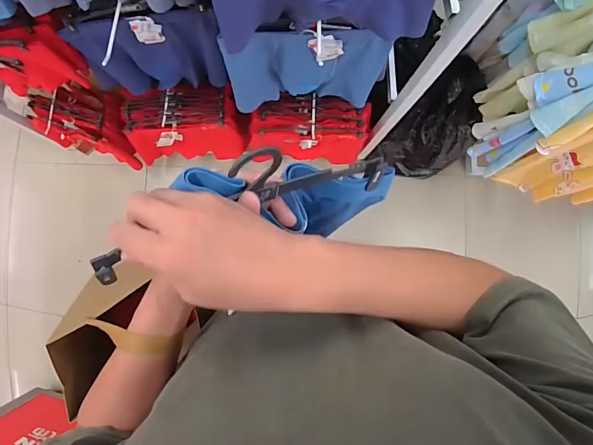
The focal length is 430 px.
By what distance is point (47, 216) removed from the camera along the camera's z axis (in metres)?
1.47

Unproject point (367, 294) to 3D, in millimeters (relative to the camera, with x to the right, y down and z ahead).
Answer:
(53, 54, 309)

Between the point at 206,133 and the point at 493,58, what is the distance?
94.7cm

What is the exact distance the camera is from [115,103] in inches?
43.21

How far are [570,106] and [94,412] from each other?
822 millimetres

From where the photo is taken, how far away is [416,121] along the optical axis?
1247 millimetres

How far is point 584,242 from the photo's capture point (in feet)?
4.85

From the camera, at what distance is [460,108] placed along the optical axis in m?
1.13

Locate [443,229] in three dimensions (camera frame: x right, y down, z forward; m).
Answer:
(0.545, 0.034, 1.516)

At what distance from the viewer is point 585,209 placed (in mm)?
1464

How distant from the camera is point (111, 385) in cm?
36.0

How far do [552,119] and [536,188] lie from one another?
0.38m

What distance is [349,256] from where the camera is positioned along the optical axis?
30.3 cm

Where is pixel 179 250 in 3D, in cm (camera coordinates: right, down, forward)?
(-7.2, 1.8, 25.5)

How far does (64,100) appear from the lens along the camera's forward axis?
1.08 meters

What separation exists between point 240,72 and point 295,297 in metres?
0.64

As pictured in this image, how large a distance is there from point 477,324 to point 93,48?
796 millimetres
